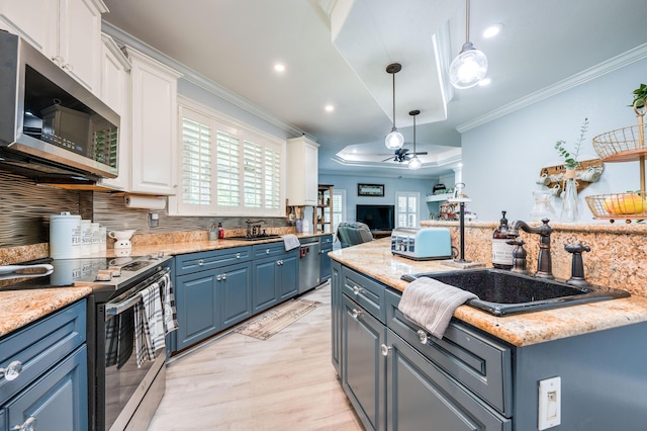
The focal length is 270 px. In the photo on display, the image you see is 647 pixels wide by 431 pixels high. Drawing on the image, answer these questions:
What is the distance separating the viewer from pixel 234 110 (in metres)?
3.49

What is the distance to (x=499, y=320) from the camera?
2.27 feet

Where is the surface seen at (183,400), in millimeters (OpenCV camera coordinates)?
(-922, 1215, 1751)

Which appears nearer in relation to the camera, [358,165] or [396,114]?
[396,114]

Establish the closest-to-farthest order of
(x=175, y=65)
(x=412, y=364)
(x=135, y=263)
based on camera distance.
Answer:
(x=412, y=364) → (x=135, y=263) → (x=175, y=65)

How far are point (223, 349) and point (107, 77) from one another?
91.4 inches

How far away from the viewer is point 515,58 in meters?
2.60

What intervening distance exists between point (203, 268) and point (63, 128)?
4.74ft

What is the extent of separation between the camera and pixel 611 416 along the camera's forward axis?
0.74m

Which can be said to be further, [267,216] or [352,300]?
[267,216]

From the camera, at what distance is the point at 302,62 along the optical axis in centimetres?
269

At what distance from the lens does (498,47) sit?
2.43m

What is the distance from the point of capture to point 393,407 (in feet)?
3.72

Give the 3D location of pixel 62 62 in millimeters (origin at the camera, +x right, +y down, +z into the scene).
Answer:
(-1372, -804, 1396)

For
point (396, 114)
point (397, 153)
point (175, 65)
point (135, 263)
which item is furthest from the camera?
point (397, 153)

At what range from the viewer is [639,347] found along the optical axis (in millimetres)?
764

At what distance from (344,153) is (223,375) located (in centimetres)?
600

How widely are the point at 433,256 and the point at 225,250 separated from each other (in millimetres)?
1892

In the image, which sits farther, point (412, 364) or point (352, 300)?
point (352, 300)

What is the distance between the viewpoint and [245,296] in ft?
9.28

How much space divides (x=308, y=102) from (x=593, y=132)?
323cm

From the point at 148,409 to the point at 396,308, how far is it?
155cm

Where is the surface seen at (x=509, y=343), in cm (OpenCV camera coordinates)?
(45, 31, 65)
